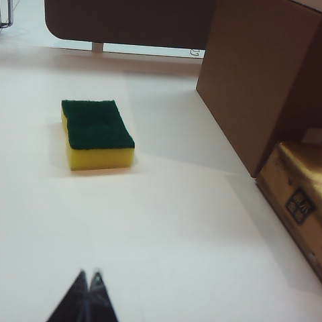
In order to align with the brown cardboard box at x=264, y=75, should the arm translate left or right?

right

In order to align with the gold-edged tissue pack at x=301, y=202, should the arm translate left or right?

right

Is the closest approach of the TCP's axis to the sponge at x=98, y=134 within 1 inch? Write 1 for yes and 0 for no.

0

